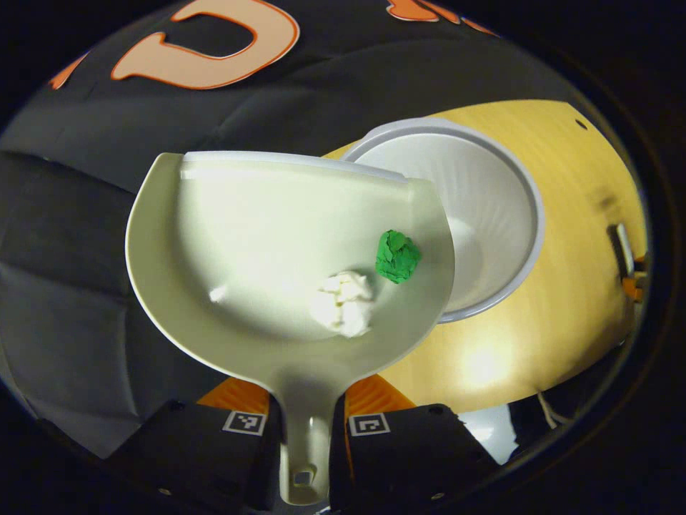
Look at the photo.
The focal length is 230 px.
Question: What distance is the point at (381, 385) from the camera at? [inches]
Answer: ~3.9 in

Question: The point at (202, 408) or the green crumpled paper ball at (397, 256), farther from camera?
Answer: the green crumpled paper ball at (397, 256)

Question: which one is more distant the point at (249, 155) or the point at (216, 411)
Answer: the point at (249, 155)

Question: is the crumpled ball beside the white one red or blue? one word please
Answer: green

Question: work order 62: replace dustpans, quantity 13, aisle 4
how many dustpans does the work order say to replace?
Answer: the work order says to replace 13 dustpans.

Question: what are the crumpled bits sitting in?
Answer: the dustpan

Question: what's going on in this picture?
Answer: a gripper is holding a pale dustpan with a couple of crumpled scraps in it, near a round white bin on a light wood surface.

